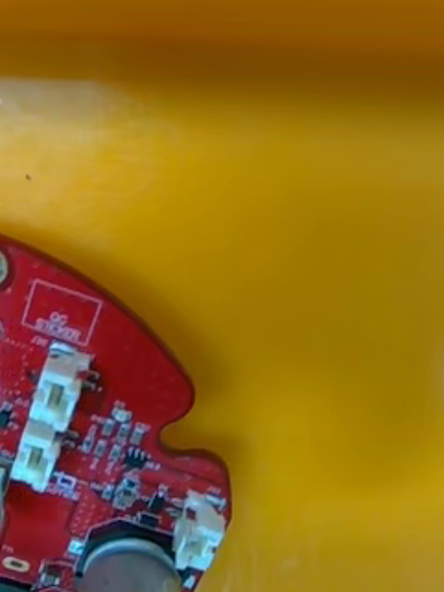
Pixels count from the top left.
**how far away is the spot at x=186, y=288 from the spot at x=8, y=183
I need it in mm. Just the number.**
32

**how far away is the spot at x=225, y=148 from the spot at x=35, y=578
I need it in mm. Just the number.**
79

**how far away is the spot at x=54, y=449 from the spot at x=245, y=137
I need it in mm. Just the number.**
55

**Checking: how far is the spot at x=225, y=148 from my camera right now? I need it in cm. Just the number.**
10.8

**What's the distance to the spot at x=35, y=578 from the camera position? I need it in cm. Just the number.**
12.3

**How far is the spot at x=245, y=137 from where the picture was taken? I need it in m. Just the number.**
0.108

